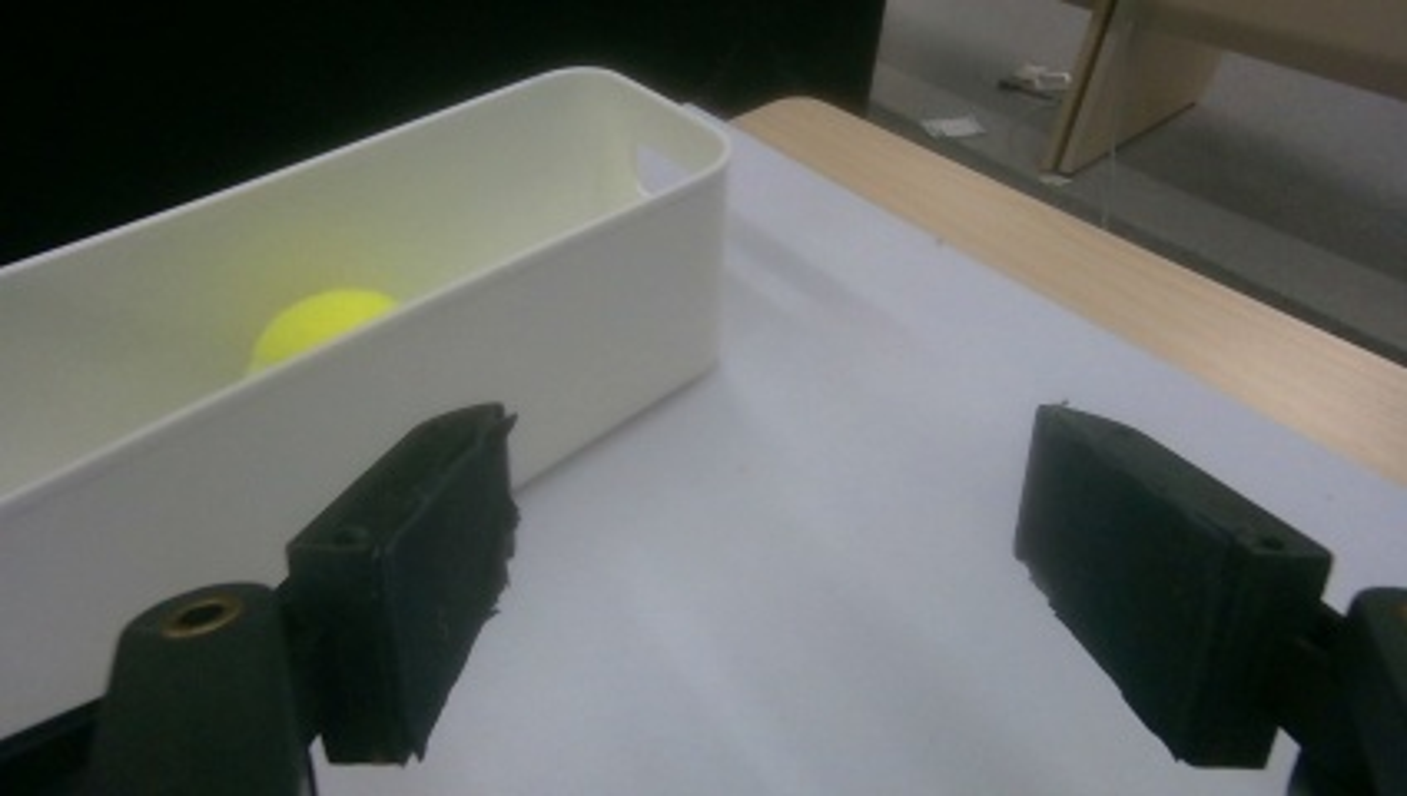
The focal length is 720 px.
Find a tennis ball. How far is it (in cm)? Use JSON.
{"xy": [330, 313], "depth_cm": 23.7}
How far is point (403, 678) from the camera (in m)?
0.06
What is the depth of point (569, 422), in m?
0.25
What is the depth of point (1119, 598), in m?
0.08
